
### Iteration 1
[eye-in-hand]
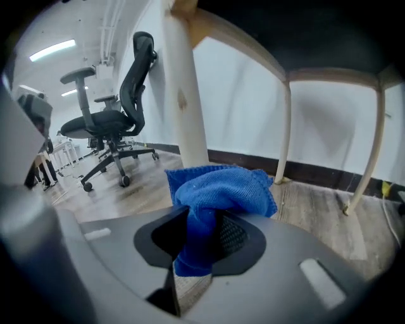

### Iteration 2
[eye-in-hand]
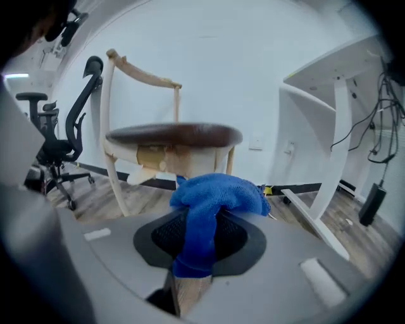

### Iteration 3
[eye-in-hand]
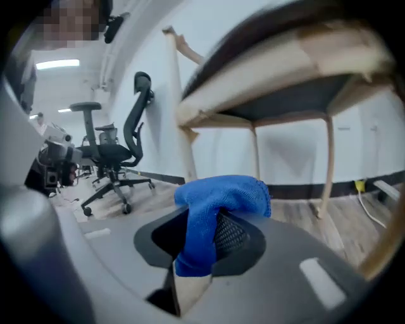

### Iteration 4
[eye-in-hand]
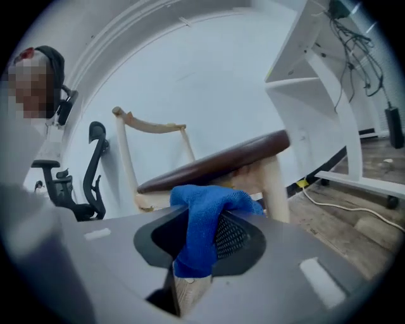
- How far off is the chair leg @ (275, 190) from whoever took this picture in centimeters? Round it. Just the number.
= 9
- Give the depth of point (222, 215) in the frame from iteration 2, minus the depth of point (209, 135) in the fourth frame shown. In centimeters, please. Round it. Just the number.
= -48
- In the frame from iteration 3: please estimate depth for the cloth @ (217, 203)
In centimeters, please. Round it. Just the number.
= 8
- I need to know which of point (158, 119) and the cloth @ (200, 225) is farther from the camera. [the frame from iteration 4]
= point (158, 119)
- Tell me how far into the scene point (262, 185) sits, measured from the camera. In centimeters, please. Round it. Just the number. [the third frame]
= 9
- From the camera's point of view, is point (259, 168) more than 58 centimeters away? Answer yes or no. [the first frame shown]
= no
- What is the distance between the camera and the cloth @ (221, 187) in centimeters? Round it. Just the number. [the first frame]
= 8
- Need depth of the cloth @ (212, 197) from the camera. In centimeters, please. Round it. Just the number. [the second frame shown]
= 9
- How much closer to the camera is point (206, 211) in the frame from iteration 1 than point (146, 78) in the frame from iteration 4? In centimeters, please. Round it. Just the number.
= 57
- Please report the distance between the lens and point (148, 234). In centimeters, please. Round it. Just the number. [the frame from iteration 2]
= 5
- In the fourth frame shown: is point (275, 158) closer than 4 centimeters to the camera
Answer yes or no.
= no
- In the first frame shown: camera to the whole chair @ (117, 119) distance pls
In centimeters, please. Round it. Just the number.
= 44
